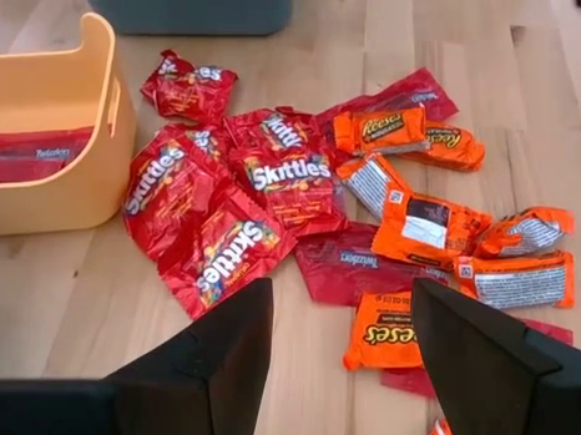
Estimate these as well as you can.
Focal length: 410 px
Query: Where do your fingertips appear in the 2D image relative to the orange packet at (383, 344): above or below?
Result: above
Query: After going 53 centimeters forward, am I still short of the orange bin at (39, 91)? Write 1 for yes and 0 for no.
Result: 0
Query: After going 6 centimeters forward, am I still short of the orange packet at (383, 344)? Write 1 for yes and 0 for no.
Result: 1
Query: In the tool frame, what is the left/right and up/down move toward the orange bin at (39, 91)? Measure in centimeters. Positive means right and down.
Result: [-22.7, -4.9]
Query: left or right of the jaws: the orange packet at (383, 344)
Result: right
